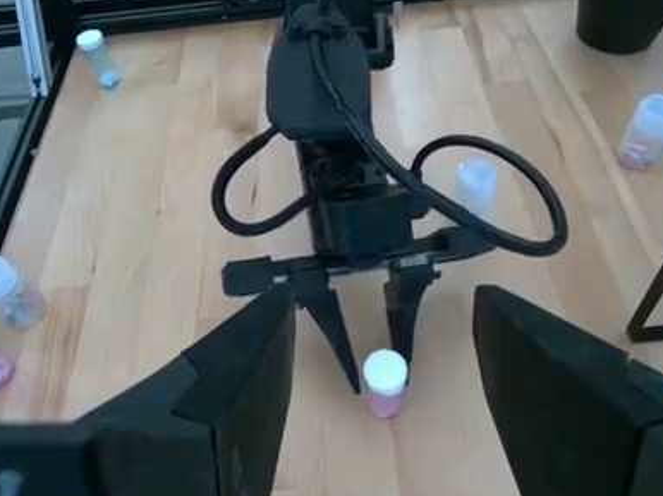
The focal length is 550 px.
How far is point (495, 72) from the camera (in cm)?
59.6
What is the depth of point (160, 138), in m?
0.576
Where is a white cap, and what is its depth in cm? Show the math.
Pixel: (387, 366)
Edges: (381, 395), (388, 351)
Size in the image = √((388 - 381)² + (395 - 351)²) = 45 px
Physical size ≈ 2.7 cm
Depth = focal length × physical size / size in the image = 550 × 2.7 / 45 = 33.0 cm
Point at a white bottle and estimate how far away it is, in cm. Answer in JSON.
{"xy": [658, 114], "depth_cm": 45.6}
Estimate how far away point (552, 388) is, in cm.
7.5
